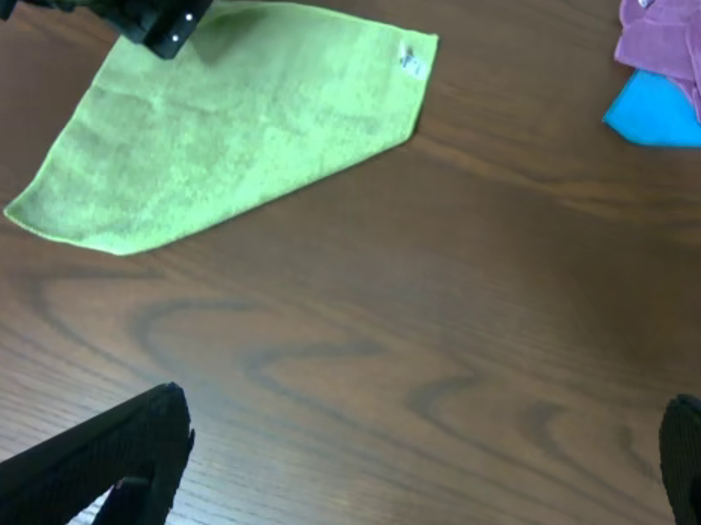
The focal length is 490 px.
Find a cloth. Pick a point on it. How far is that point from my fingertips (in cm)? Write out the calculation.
Where the fingertips would meet: pixel (420, 431), depth: about 9.5 cm
Cloth: pixel (232, 121), depth: about 45.6 cm
Ahead = object depth - fingertip depth = 45.6 - 9.5 = 36.1 cm
Right of the fingertips: about -17.7 cm
Down from the fingertips: about -15.7 cm
Straight-line distance = sqrt(ahead^2 + right^2 + down^2) = sqrt(36.1^2 + (-17.7)^2 + (-15.7)^2) = 43.2 cm
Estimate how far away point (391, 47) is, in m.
0.499
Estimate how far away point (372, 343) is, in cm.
40.6
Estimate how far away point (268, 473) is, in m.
0.370
